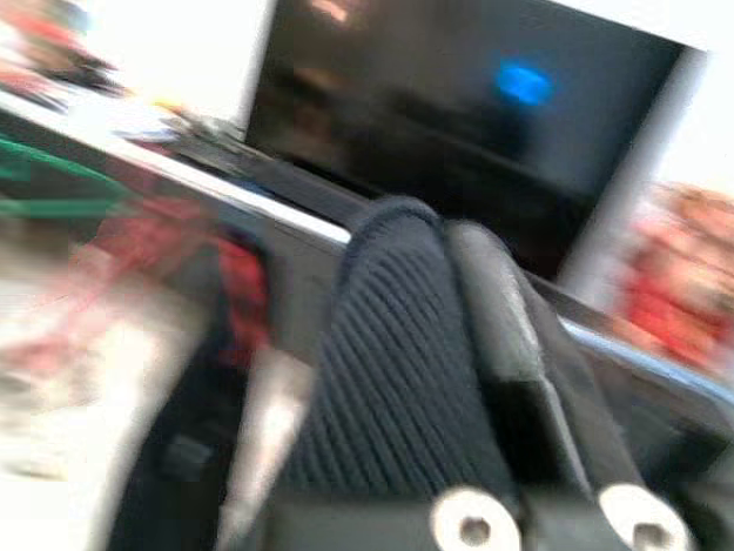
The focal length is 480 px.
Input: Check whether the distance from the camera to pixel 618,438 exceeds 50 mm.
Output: yes
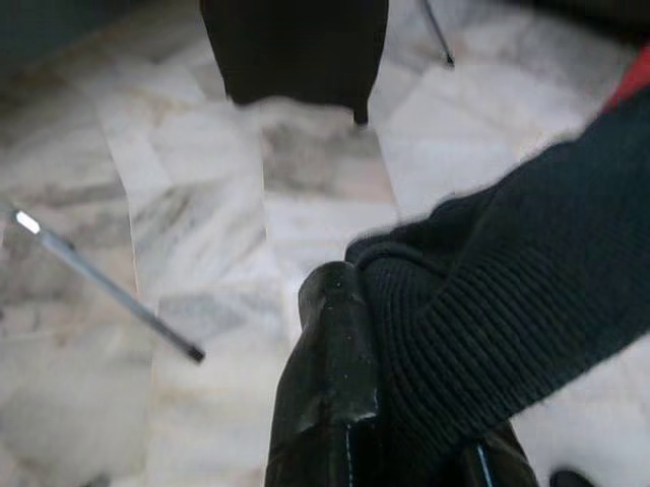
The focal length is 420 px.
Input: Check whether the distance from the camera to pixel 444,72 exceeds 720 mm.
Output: yes
